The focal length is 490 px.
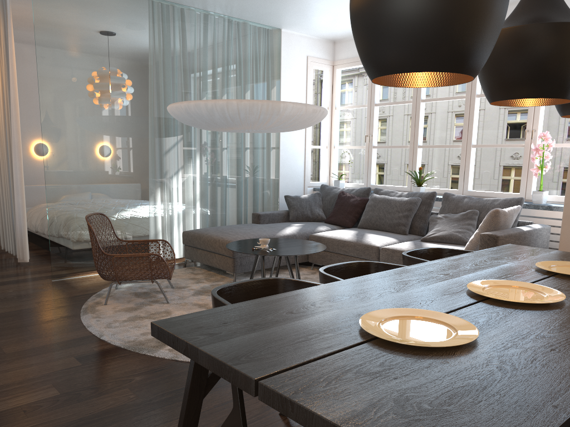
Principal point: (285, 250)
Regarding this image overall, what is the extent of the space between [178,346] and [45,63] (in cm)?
403

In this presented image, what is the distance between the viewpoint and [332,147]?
22.8 feet

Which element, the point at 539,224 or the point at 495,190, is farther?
the point at 495,190

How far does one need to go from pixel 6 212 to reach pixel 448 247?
4.90 meters

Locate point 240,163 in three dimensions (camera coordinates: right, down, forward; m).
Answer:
(-0.54, -1.06, 6.00)

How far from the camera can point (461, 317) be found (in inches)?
64.9

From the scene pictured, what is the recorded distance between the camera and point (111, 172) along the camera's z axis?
16.3ft

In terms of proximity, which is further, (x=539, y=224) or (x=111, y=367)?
(x=539, y=224)

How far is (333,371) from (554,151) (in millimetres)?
60449

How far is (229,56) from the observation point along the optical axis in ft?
18.6

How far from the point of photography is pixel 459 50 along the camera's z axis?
119cm

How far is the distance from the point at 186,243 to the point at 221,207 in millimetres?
793

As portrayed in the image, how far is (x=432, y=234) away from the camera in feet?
15.3

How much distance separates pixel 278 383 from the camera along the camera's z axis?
1144 mm

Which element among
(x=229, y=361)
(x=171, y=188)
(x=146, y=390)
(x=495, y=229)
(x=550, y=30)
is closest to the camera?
(x=229, y=361)

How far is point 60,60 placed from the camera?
451 centimetres

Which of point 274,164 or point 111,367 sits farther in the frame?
point 274,164

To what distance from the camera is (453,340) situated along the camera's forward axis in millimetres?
1409

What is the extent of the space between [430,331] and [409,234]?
150 inches

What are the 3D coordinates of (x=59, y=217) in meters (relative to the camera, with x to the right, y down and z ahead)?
(-2.15, -0.31, 4.71)

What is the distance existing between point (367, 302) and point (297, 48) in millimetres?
5302

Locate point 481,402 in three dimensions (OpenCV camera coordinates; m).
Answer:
(0.43, 0.33, 1.07)

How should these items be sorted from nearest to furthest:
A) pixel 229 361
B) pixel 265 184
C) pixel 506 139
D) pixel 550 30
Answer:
pixel 229 361 → pixel 550 30 → pixel 265 184 → pixel 506 139
